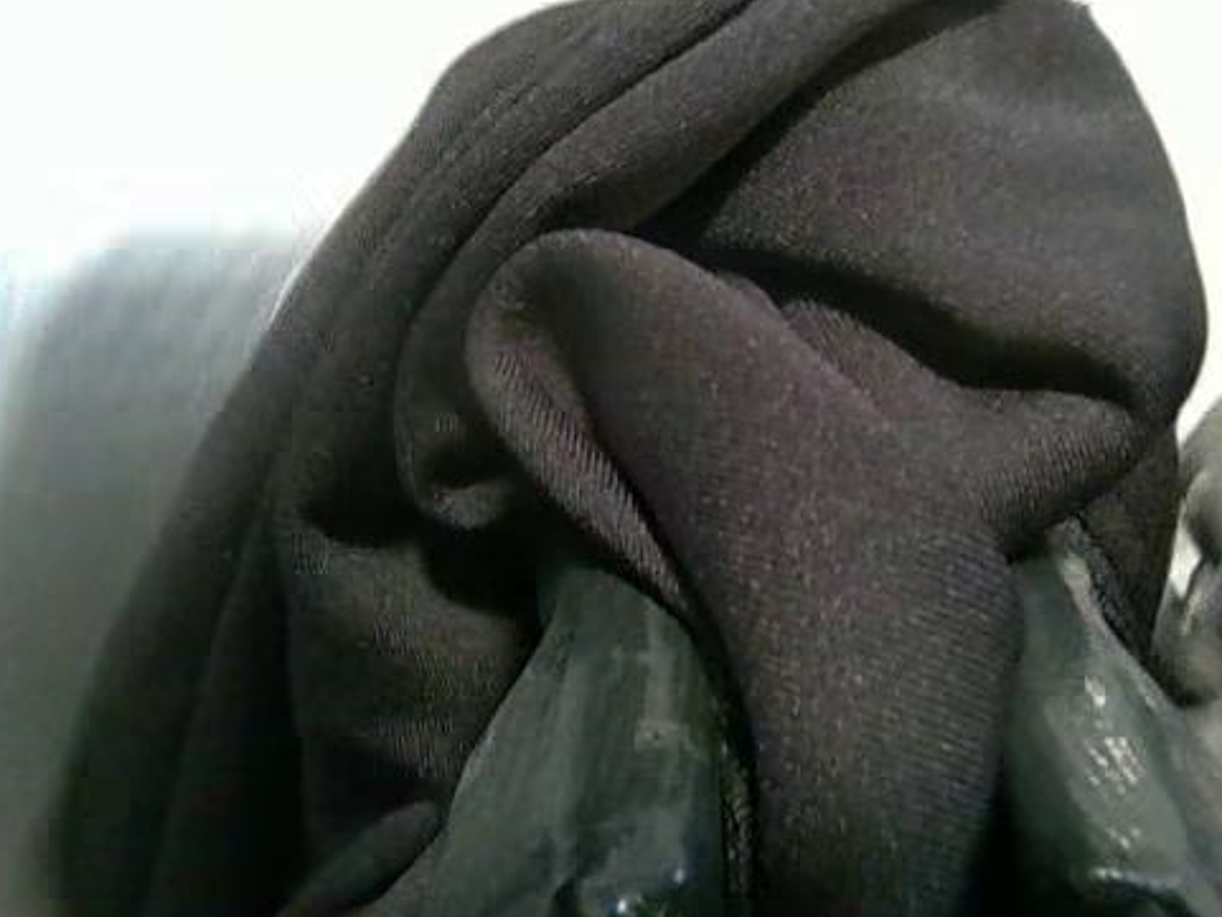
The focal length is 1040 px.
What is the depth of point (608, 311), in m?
0.07
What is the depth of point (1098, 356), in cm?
8.0
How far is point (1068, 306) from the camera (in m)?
0.08
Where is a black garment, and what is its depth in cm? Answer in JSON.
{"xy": [768, 275], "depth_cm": 8.5}
